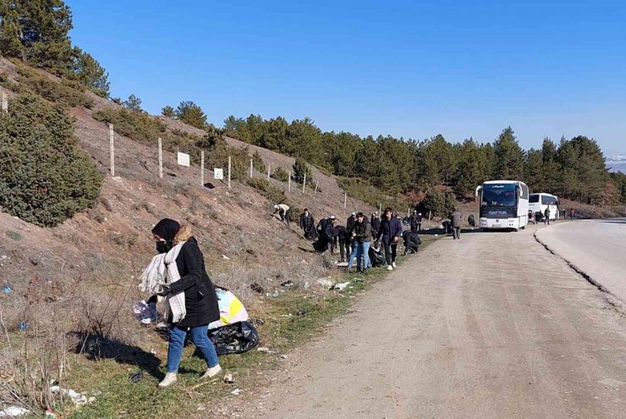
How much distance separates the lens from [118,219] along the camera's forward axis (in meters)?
14.2

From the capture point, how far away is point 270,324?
795 centimetres

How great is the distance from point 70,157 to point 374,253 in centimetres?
847

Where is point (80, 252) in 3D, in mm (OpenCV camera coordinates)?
(-5046, 938, 11227)

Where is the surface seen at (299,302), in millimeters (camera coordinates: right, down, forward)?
(-245, 1735, 9633)

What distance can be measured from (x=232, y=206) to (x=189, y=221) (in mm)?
5223

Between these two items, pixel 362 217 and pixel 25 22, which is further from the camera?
pixel 25 22

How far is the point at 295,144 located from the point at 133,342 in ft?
190

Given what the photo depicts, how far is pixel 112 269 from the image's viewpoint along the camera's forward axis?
1095 centimetres

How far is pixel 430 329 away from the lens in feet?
24.3

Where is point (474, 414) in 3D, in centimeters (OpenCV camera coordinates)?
(139, 175, 442)

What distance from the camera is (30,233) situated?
10.8m

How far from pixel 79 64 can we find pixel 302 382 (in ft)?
148

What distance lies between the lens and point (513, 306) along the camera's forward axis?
8.80 metres

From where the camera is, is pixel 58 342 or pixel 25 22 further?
pixel 25 22

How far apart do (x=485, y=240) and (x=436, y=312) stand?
1640 cm

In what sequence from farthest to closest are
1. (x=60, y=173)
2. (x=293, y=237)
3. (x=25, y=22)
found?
(x=25, y=22), (x=293, y=237), (x=60, y=173)

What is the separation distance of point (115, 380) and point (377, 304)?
17.1 feet

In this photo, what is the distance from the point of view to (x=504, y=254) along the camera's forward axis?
56.4 feet

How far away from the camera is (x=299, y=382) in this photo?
5.40 m

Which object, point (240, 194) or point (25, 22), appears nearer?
point (240, 194)

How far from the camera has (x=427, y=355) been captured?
20.2 feet

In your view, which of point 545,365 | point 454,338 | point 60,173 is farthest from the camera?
point 60,173
